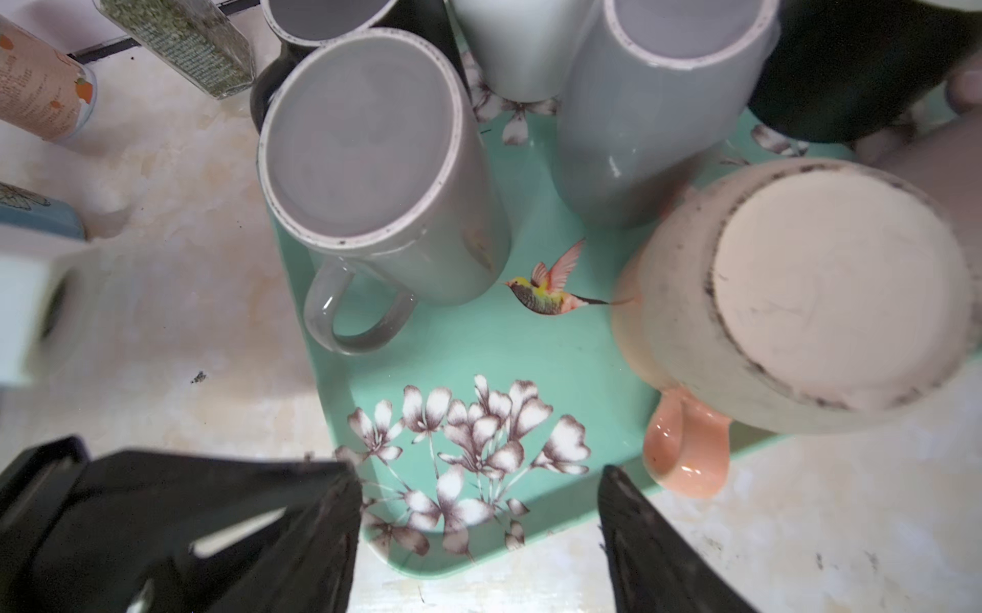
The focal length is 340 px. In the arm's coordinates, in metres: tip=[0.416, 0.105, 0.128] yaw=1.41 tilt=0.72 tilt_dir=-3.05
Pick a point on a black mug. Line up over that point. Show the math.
Black mug: pixel (305, 22)
Going straight down, the gripper lands at: (513, 427)
Gap right in the image ~ -0.077 m
Gap up in the image ~ 0.170 m
Image right, in the arm's axes = (cos(yaw), sin(yaw)) = (cos(1.41), sin(1.41)) = (0.160, 0.987)
Image up, in the arm's axes = (-sin(yaw), cos(yaw)) = (-0.987, 0.160)
Move = gap right * image right + gap up * image up = -0.077 * (0.160, 0.987) + 0.170 * (-0.987, 0.160) = (-0.180, -0.049) m
Goal = tip + move = (0.416, 0.105) + (-0.180, -0.049) = (0.236, 0.056) m
Distance to move = sqrt((-0.180)**2 + (-0.049)**2) = 0.187 m
Lined up already (within 0.02 m)? 0.187 >= 0.02, so no
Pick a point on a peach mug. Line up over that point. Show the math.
Peach mug: pixel (799, 307)
Going straight down, the gripper lands at: (513, 427)
Gap right in the image ~ 0.093 m
Gap up in the image ~ 0.045 m
Image right, in the arm's axes = (cos(yaw), sin(yaw)) = (cos(1.41), sin(1.41)) = (0.160, 0.987)
Image up, in the arm's axes = (-sin(yaw), cos(yaw)) = (-0.987, 0.160)
Move = gap right * image right + gap up * image up = 0.093 * (0.160, 0.987) + 0.045 * (-0.987, 0.160) = (-0.030, 0.099) m
Goal = tip + move = (0.416, 0.105) + (-0.030, 0.099) = (0.386, 0.204) m
Distance to move = sqrt((-0.030)**2 + 0.099**2) = 0.103 m
Lined up already (within 0.02 m)? 0.103 >= 0.02, so no
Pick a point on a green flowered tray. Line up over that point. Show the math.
Green flowered tray: pixel (482, 418)
Going straight down, the gripper lands at: (513, 427)
Gap right in the image ~ -0.019 m
Gap up in the image ~ 0.004 m
Image right, in the arm's axes = (cos(yaw), sin(yaw)) = (cos(1.41), sin(1.41)) = (0.160, 0.987)
Image up, in the arm's axes = (-sin(yaw), cos(yaw)) = (-0.987, 0.160)
Move = gap right * image right + gap up * image up = -0.019 * (0.160, 0.987) + 0.004 * (-0.987, 0.160) = (-0.007, -0.018) m
Goal = tip + move = (0.416, 0.105) + (-0.007, -0.018) = (0.409, 0.087) m
Distance to move = sqrt((-0.007)**2 + (-0.018)**2) = 0.019 m
Lined up already (within 0.02 m)? 0.019 < 0.02, so yes
